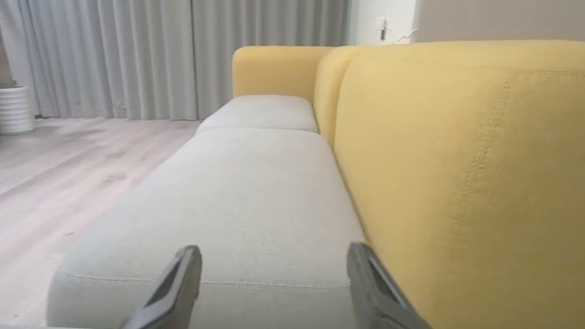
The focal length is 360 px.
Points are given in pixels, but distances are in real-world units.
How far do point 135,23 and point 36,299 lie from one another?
3084mm

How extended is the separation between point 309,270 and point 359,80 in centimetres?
72.5

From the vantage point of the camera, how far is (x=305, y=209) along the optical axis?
0.75m

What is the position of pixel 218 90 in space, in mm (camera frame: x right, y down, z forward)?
(-726, -710, 3666)

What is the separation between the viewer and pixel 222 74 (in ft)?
11.91

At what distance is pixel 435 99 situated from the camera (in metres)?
0.55

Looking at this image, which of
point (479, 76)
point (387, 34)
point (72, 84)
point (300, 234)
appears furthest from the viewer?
point (72, 84)

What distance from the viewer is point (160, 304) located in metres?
0.08

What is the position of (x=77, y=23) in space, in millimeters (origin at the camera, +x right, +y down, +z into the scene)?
(-1985, -1293, 3450)

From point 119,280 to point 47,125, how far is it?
11.427ft

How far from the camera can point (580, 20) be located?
70.2cm

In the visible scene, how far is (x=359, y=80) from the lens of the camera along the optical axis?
1128 mm

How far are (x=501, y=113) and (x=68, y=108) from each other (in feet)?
13.49

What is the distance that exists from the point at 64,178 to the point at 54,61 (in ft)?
7.12

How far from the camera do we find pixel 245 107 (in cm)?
211.7

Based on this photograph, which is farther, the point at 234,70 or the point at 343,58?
the point at 234,70

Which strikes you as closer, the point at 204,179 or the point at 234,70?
the point at 204,179

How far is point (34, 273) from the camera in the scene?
1.07 metres

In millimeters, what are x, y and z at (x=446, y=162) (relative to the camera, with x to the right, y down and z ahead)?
(192, -1, 475)

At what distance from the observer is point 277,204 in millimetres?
757

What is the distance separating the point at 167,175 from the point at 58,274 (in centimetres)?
42.1

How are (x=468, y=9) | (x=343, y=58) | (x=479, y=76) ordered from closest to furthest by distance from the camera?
(x=479, y=76) → (x=468, y=9) → (x=343, y=58)

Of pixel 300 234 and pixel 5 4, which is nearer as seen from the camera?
pixel 300 234
